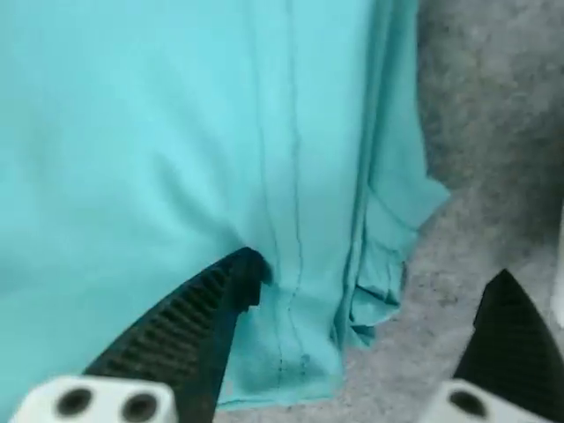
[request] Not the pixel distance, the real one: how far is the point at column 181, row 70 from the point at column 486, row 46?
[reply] The distance separating the point at column 181, row 70 and the point at column 486, row 46 is roughly 6.8 centimetres.
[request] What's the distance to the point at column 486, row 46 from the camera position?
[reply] The camera is separated from the point at column 486, row 46 by 8.3 centimetres.
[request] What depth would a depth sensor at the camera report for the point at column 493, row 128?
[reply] Along the camera's viewing axis, the point at column 493, row 128 is 9.3 centimetres out.
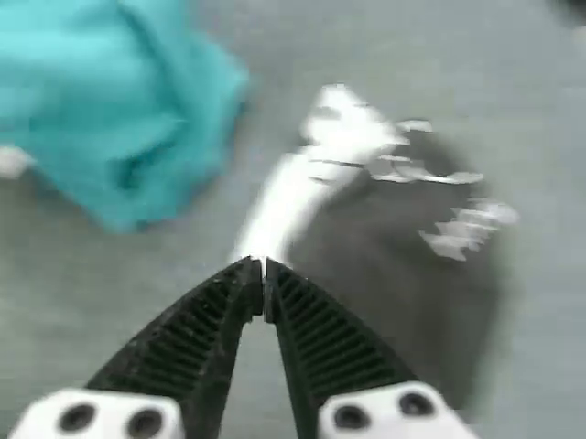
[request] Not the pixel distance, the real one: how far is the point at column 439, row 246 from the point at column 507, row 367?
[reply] The distance separating the point at column 439, row 246 and the point at column 507, row 367 is roughly 15.4 centimetres.
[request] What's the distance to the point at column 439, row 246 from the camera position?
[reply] The camera is separated from the point at column 439, row 246 by 28.0 centimetres.
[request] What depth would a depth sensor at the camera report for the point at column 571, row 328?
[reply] Along the camera's viewing axis, the point at column 571, row 328 is 37.2 centimetres out.
